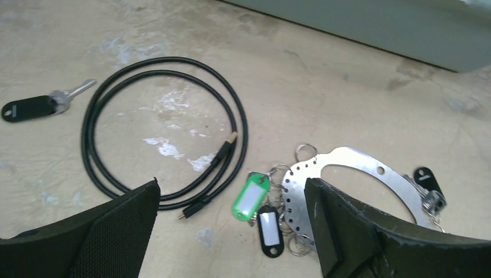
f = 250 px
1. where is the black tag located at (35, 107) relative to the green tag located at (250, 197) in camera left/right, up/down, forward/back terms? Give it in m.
left by 0.209 m, up by 0.087 m and back by 0.003 m
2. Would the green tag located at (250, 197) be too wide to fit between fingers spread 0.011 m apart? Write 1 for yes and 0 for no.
1
